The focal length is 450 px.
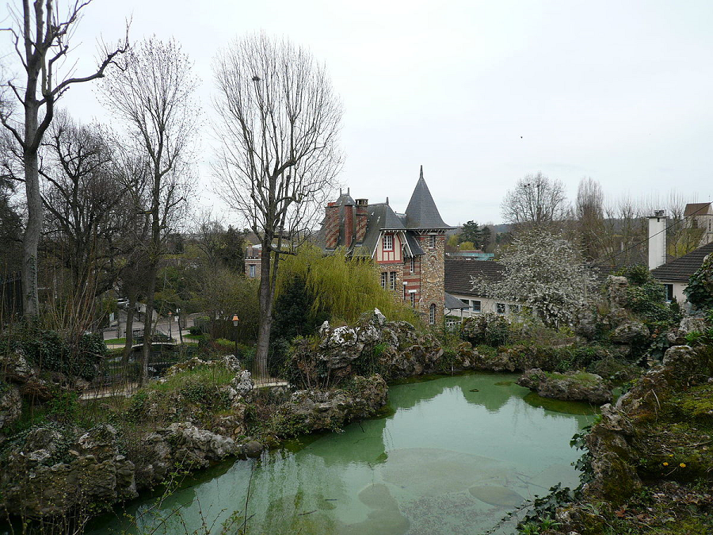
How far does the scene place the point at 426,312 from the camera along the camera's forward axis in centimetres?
2466

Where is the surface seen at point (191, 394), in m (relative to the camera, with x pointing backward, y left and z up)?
(-10.32, 3.81, -2.92)

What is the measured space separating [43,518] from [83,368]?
14.3 feet

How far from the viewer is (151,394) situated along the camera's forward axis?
32.8 ft

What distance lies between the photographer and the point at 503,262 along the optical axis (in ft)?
70.1

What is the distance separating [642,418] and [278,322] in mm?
12330

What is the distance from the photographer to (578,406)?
12625 mm

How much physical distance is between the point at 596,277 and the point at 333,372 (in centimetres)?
1421

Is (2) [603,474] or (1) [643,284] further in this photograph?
(1) [643,284]

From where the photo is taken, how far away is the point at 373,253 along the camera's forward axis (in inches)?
876

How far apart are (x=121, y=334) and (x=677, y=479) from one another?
2988 centimetres

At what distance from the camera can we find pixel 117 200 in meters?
14.8

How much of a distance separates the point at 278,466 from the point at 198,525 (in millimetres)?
2444

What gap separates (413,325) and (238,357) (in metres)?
6.92

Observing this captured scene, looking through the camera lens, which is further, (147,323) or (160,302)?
(160,302)

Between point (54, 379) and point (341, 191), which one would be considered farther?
point (341, 191)

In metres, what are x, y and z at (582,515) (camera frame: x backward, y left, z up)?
(-4.74, -2.40, -2.63)

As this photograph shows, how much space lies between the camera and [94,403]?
904 cm

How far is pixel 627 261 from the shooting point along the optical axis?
30.3 metres

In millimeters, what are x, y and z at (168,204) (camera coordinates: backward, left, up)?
(-15070, 6337, 2134)

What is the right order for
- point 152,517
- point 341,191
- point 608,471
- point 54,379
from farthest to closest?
point 341,191
point 54,379
point 152,517
point 608,471

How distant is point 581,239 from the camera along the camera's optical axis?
30547mm

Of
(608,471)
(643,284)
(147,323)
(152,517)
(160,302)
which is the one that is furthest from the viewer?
(160,302)
